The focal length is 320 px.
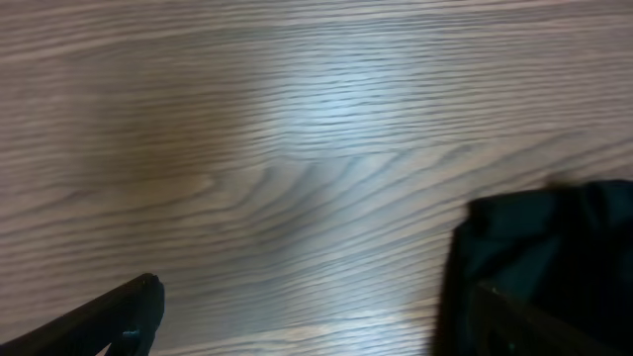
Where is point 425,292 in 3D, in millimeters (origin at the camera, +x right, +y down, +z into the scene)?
(85, 89, 251)

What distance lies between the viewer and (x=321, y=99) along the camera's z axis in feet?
0.71

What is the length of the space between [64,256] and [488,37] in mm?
324

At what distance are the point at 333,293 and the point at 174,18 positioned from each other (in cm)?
21.4

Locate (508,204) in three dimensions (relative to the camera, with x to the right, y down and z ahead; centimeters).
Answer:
(13.8, 1.8, 23.1)

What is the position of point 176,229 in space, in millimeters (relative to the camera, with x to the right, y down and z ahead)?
(-95, 34, 216)

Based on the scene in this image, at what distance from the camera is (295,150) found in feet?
0.72

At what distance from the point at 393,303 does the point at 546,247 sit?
12.6cm

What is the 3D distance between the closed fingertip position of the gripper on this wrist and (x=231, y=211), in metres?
0.14

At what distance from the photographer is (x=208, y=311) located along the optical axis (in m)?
0.23

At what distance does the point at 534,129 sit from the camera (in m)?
0.24

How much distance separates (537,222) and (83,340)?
267 mm

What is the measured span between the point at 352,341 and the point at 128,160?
20.8 centimetres

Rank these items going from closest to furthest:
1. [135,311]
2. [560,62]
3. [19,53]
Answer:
1. [135,311]
2. [19,53]
3. [560,62]

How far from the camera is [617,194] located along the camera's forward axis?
22.5cm

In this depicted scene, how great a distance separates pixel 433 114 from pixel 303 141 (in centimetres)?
9.5

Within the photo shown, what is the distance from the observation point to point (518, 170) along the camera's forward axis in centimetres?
24.4

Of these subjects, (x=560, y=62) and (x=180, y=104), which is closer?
(x=180, y=104)

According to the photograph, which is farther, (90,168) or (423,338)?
(423,338)

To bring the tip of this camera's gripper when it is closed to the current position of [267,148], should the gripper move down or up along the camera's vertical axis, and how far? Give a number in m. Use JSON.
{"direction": "up", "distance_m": 0.054}

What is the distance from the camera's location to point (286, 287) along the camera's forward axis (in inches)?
9.20

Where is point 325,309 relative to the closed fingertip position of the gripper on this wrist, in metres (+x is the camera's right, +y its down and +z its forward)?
(0.007, 0.064, 0.146)

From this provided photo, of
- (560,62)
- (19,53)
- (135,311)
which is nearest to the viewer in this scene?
(135,311)

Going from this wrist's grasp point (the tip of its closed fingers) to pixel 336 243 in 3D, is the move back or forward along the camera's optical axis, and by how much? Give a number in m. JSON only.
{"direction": "forward", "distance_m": 0.138}

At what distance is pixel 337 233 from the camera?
0.23m

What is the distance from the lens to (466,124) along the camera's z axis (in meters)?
0.23

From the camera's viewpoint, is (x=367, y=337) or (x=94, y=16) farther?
(x=367, y=337)
